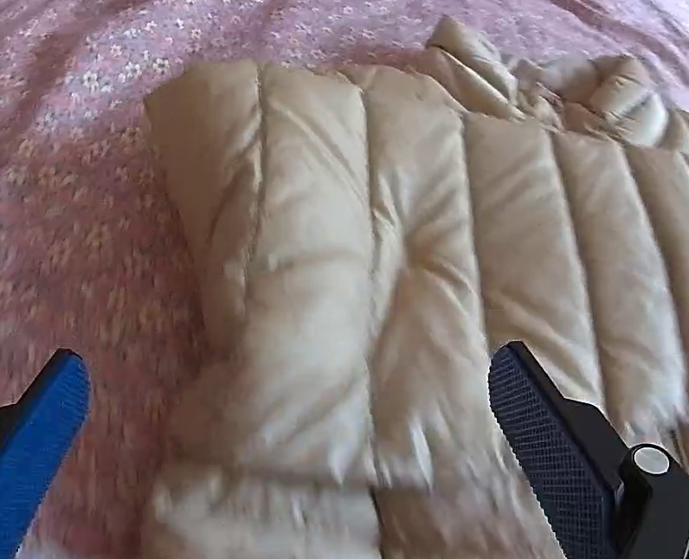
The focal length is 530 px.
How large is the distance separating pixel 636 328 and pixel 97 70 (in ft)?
1.007

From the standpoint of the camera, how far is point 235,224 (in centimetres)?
16.4

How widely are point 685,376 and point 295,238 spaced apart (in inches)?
6.79

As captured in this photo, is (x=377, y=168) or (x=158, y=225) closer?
(x=377, y=168)

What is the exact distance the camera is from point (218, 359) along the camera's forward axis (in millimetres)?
156

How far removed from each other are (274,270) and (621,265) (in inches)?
5.86

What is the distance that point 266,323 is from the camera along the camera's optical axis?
0.152m

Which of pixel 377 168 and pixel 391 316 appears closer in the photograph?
pixel 391 316

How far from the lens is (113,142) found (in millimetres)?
244

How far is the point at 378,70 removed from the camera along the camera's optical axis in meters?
0.277

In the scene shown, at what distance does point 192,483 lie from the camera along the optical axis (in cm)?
14.1

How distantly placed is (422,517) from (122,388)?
115 mm

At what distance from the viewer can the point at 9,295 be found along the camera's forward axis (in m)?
0.185

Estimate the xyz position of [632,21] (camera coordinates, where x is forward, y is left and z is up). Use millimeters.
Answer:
(494, -346, 284)

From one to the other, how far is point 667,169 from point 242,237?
0.220 meters

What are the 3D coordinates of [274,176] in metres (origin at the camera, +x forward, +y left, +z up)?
(0.171, 0.023, 0.034)

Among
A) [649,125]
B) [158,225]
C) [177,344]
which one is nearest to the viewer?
[177,344]

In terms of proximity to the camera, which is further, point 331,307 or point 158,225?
point 158,225

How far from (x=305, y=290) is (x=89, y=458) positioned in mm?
96

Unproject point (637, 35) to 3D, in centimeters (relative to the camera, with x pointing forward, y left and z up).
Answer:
(46.1, -32.6, 24.8)

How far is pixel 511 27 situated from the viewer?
0.404 m

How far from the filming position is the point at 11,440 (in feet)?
0.239

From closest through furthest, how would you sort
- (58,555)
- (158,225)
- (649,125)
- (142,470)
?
(58,555) → (142,470) → (158,225) → (649,125)
